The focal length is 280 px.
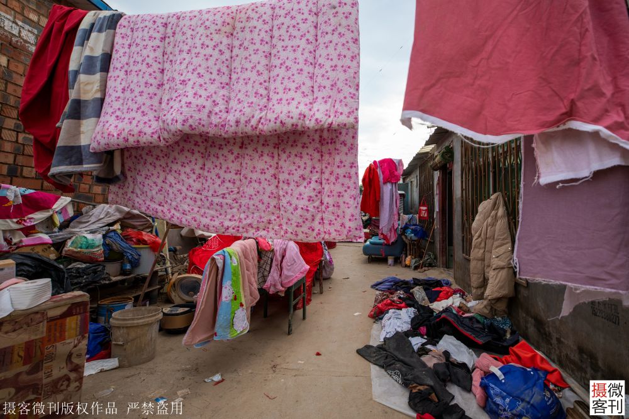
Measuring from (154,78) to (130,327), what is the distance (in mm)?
3004

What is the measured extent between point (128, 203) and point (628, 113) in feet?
6.57

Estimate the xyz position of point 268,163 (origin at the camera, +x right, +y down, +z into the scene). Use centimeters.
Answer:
(-21, -21, 126)

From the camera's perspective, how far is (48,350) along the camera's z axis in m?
2.24

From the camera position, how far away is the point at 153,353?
11.0ft

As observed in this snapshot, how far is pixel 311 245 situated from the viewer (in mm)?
5258

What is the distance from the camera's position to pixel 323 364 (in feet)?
10.5

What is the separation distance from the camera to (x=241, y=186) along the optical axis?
1311mm

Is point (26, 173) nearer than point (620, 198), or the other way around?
point (620, 198)

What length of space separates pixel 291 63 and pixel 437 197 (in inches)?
303

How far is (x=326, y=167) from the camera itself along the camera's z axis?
120 centimetres

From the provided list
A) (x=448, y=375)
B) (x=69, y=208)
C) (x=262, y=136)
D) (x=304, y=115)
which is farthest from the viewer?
(x=69, y=208)

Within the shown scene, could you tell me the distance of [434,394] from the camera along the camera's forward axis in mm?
2445

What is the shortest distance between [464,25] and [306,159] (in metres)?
0.70

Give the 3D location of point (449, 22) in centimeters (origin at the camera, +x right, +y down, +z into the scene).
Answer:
(43, -59, 90)

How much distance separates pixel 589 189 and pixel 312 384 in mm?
2790

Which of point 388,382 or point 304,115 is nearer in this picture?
point 304,115

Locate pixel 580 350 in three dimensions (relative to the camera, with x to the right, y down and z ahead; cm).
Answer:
(226, 120, 241)

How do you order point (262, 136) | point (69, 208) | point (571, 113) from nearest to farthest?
point (571, 113), point (262, 136), point (69, 208)

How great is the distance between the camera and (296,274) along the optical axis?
402cm

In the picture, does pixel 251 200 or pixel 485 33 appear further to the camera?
pixel 251 200

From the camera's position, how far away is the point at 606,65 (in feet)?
2.60

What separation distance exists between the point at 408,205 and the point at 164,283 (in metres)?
11.8
